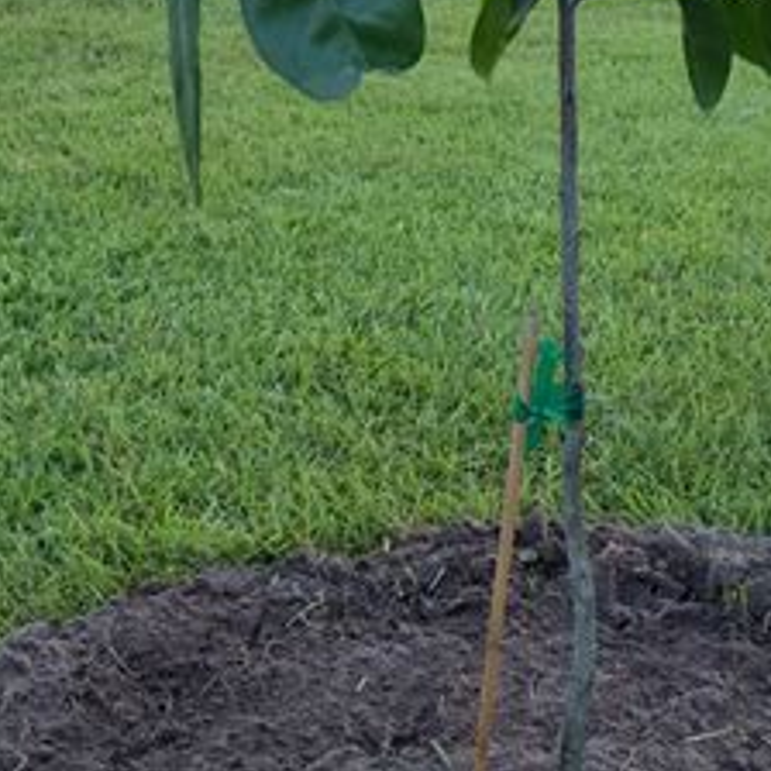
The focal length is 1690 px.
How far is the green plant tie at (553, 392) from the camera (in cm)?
181.4
